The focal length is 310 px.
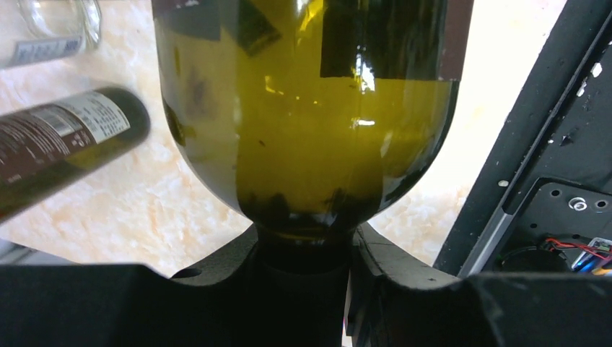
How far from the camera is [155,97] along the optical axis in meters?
0.347

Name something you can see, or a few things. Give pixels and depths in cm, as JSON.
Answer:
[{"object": "bottle", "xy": [303, 108], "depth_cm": 6.5}]

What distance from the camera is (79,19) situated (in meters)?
0.295

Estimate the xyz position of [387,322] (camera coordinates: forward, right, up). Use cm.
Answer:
(6.6, 1.6, -3.2)

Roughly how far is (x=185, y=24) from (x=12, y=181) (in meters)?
0.252

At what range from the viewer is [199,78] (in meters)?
0.069

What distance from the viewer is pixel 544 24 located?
0.796 feet

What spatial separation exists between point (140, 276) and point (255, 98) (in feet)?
0.137

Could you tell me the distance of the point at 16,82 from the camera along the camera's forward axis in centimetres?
38.0

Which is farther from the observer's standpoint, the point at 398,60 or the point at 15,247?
the point at 15,247

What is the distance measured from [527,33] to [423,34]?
250 mm

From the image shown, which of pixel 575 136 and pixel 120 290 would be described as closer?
pixel 120 290

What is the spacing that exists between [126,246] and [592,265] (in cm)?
60.2

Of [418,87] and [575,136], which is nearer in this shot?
[418,87]

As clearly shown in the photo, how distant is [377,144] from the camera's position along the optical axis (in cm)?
7.1

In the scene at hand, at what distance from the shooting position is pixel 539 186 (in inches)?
11.72

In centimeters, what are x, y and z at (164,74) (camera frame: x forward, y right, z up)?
(7.8, -3.7, 2.5)

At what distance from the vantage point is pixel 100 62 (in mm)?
342
